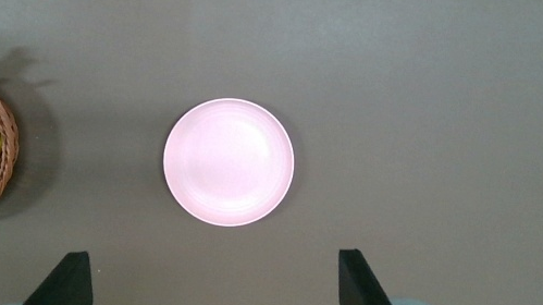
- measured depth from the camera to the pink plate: 25.6 in
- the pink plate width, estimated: 7.7 in
